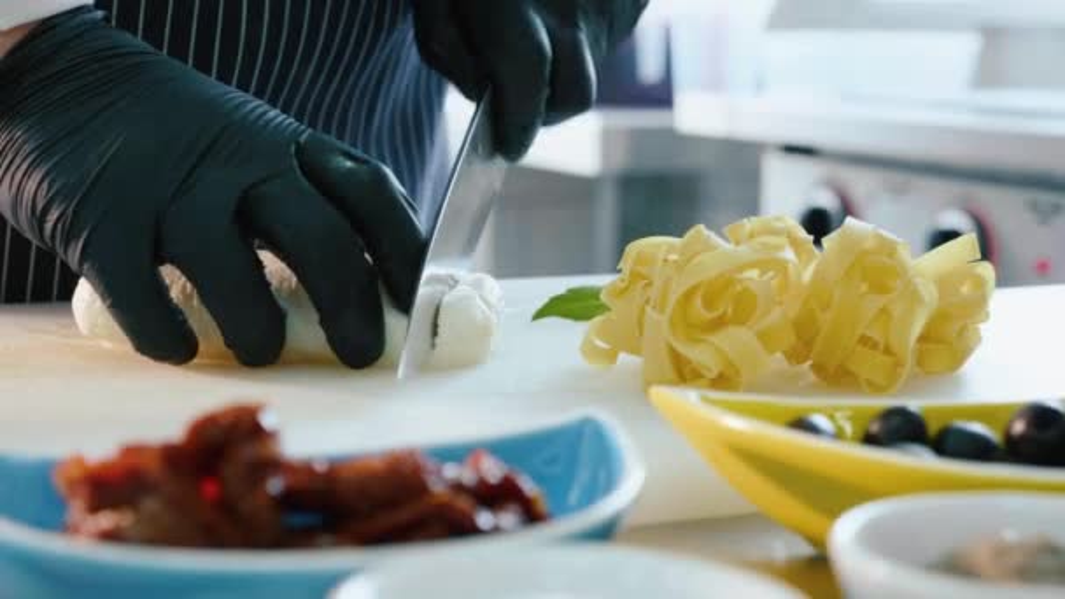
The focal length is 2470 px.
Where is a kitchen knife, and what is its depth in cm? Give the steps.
Pixel: (454, 230)
Endpoints: (405, 377), (489, 93)
Size in pixels = sqrt((489 - 405)^2 + (377 - 93)^2) = 296 px
Real size ≈ 10.5 cm
Distance = focal length * real size / size in pixels = 2470 * 10.5 / 296 = 87.6 cm
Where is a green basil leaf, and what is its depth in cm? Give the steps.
Pixel: (573, 305)
Endpoints: (533, 316), (601, 300)
Size in pixels = sqrt((601 - 533)^2 + (316 - 300)^2) = 70 px
Real size ≈ 2.5 cm
Distance = focal length * real size / size in pixels = 2470 * 2.5 / 70 = 88.2 cm
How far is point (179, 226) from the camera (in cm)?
79.5
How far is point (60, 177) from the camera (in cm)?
82.2
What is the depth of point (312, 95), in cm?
102.2
